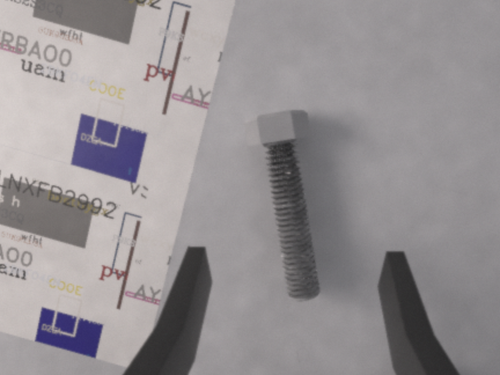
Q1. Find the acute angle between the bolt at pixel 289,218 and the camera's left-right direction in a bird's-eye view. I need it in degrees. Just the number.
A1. 80

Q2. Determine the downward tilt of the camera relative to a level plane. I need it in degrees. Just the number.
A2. 79

